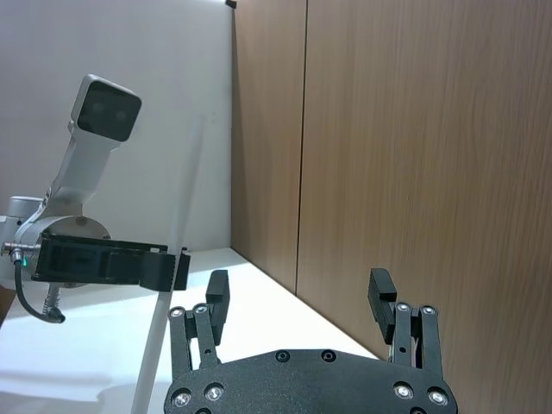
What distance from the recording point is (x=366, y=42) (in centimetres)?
47.3

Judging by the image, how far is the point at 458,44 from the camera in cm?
36.0

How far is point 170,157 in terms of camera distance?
841mm

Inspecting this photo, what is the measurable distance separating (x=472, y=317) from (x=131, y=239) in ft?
2.41

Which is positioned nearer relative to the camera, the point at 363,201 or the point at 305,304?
the point at 363,201

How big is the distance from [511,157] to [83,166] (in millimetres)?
389

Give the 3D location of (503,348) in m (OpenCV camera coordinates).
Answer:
(0.230, 0.145, 0.343)

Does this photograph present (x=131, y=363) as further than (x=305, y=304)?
No

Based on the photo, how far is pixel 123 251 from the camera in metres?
0.18

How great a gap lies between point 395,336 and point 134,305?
1.907ft

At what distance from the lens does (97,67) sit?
727 mm

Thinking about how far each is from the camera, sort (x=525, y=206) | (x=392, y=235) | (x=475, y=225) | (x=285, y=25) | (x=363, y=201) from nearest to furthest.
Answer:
(x=525, y=206) → (x=475, y=225) → (x=392, y=235) → (x=363, y=201) → (x=285, y=25)

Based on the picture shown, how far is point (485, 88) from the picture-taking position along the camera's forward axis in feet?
1.11

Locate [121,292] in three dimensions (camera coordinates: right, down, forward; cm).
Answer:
(-30.7, 16.9, 66.2)

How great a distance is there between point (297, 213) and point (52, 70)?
0.58 metres

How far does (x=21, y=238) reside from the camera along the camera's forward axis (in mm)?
280

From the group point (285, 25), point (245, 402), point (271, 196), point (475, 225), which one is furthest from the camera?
point (271, 196)

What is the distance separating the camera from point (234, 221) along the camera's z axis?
0.95 meters

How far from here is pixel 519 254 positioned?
32.2 cm

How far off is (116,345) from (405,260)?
1.426 feet

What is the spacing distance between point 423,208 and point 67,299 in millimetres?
633

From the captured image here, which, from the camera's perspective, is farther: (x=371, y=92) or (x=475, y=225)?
(x=371, y=92)

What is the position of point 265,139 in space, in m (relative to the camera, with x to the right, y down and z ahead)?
(-0.028, -0.151, 0.754)
